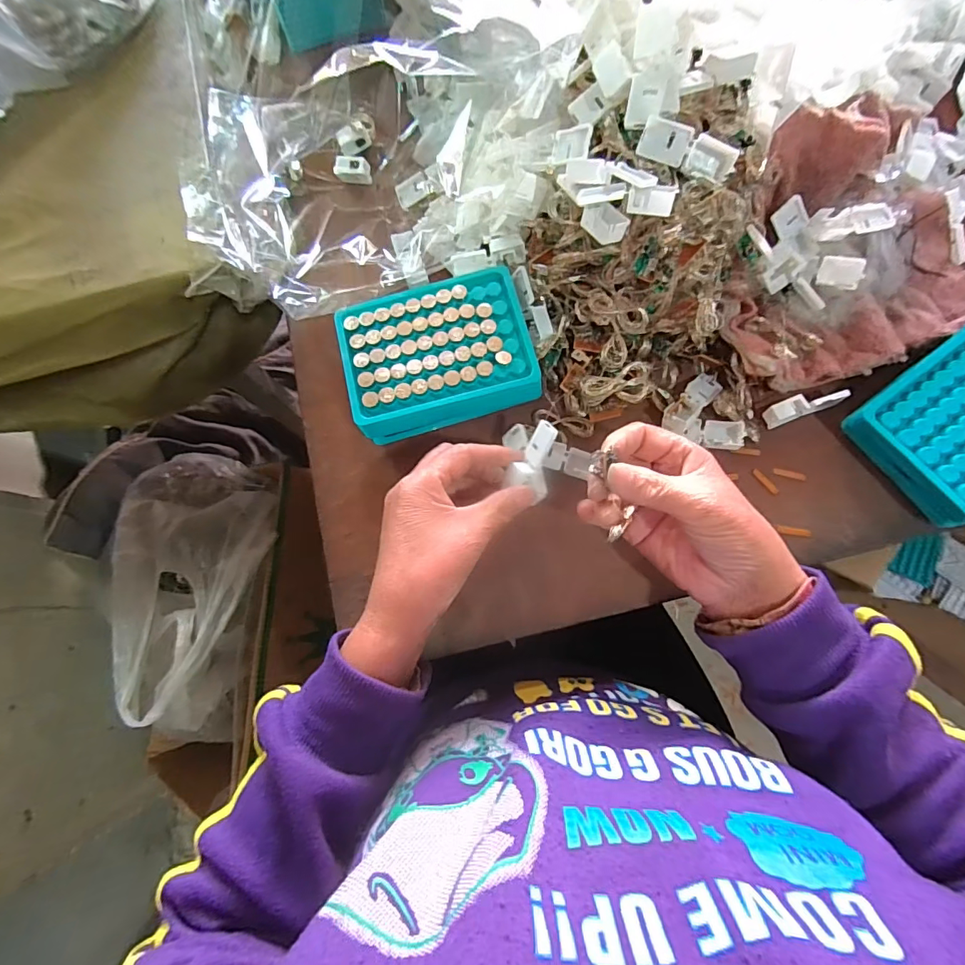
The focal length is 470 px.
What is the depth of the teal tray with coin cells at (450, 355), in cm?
34.4
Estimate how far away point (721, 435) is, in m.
0.337
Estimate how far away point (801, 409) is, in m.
0.334
